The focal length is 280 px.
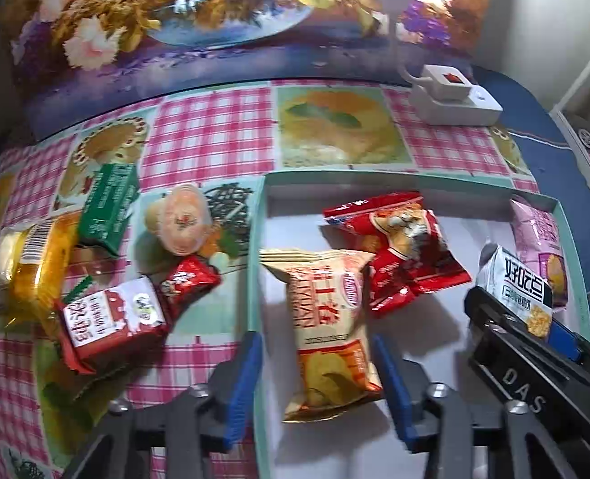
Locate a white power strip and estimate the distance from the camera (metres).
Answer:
[454,95], 0.222 metres

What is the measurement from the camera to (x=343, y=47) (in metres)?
0.25

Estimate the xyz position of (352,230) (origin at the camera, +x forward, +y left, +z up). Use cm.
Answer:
(17.5, -3.6, 0.6)

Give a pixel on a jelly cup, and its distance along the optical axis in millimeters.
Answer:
(181, 222), 174 millimeters

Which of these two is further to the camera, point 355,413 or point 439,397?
point 355,413

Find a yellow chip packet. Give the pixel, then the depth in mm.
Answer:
(330,318), 130 mm

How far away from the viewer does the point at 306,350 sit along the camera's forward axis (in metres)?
0.13

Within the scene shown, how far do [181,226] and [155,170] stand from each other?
0.09 meters

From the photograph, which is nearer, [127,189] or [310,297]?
[310,297]

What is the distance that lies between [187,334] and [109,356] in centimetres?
5.8

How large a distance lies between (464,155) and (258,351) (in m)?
0.27

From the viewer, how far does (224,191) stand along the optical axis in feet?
0.70

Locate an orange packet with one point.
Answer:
(35,263)

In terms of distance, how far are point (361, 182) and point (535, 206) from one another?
18.0cm

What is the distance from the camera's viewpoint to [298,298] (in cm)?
13.5

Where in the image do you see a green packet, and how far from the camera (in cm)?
[108, 209], 18.0 cm

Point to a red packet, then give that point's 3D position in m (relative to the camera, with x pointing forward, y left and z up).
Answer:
(401,250), at (0.145, -0.058, -0.005)

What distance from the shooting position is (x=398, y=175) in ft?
0.61

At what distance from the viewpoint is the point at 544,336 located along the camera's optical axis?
0.379ft

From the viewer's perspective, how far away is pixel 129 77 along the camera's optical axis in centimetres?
24.0

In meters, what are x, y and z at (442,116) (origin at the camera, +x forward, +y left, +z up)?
(0.244, -0.151, 0.134)

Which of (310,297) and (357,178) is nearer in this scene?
(310,297)

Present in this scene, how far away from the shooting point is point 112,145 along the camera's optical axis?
9.45 inches
